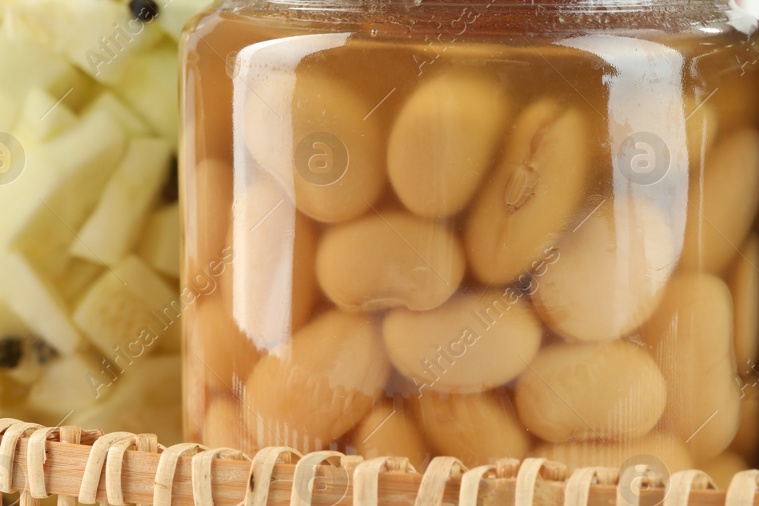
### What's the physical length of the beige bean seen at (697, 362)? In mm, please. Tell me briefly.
Probably 27 mm.

